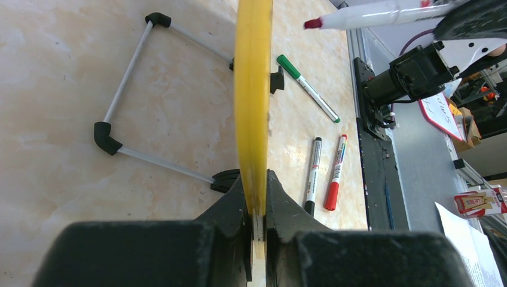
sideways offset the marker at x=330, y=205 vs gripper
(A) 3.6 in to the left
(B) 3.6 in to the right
B
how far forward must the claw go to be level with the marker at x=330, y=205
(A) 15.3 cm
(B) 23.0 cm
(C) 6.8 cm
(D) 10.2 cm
C
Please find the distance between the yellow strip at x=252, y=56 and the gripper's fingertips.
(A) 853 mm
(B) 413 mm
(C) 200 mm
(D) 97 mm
D
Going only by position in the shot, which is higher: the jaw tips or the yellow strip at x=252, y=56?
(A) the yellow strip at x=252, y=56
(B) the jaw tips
A
